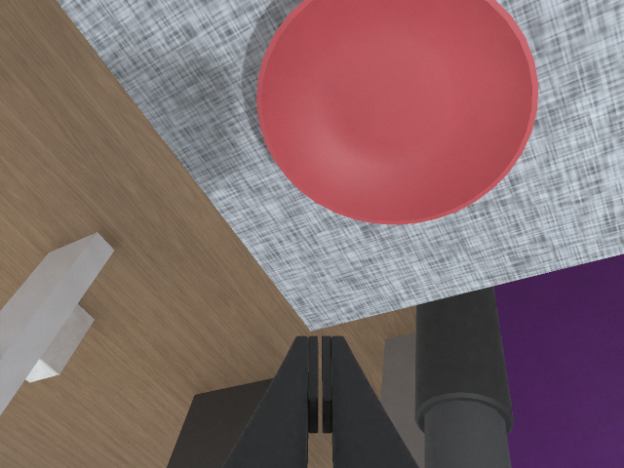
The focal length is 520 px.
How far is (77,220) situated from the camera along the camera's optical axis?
67.54 inches

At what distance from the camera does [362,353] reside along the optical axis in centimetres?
190.8

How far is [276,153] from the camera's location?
1.070 ft

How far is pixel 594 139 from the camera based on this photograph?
1.043ft

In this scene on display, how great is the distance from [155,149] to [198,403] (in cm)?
119.7

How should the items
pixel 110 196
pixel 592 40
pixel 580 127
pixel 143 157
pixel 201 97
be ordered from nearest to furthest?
pixel 592 40, pixel 580 127, pixel 201 97, pixel 143 157, pixel 110 196

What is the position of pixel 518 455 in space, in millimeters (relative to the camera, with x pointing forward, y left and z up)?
(636, -251, -270)

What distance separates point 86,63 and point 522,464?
131.7 cm

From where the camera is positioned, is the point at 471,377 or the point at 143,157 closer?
the point at 471,377

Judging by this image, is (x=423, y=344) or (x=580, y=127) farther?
(x=423, y=344)

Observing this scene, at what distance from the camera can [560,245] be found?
37.1cm

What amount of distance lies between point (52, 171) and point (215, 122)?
4.752 feet

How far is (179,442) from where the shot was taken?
208.3 cm

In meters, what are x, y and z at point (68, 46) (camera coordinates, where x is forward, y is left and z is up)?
(1.328, 0.618, 0.477)

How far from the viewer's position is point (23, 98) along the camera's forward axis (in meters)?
1.450

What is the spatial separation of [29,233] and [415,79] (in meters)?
1.807

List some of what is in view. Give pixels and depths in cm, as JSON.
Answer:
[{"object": "bowl", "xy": [397, 104], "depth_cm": 32.0}]

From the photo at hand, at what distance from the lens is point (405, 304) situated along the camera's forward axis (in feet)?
1.420
